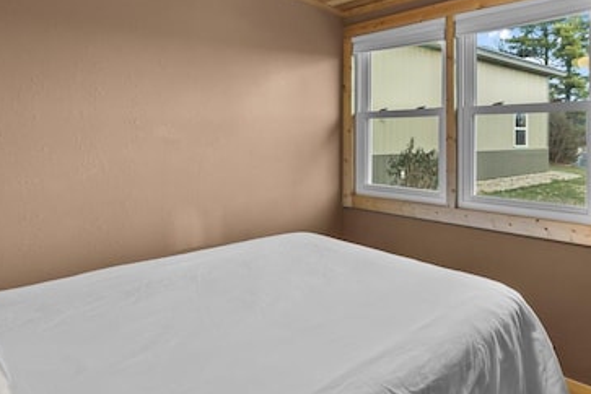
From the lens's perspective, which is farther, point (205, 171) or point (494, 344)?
point (205, 171)

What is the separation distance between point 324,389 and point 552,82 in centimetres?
210

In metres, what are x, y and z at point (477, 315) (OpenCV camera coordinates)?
(0.63, 0.40, 1.41)

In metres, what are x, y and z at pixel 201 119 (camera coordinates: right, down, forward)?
(-0.54, -0.48, 2.68)

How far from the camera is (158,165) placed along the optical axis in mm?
2558

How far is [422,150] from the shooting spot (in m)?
3.02

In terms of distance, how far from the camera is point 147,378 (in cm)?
119

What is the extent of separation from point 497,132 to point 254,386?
2173 mm

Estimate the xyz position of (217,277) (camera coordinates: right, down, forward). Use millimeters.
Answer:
(-307, 332, 1950)

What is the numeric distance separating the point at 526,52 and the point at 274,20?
5.49ft

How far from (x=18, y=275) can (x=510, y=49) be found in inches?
112

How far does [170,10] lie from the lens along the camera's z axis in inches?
97.7

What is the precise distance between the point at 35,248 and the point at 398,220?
2106 mm

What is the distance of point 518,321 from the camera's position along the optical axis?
4.95 feet

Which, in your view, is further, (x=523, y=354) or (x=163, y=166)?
(x=163, y=166)

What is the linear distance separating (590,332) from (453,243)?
2.99ft

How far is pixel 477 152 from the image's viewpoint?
2.64 metres

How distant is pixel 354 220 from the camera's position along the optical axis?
11.3 ft

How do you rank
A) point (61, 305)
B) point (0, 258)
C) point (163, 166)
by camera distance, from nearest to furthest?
1. point (61, 305)
2. point (0, 258)
3. point (163, 166)

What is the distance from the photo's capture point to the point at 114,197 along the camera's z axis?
244cm

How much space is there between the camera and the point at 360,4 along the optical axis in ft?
10.2

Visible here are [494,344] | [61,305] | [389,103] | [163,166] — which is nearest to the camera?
[494,344]
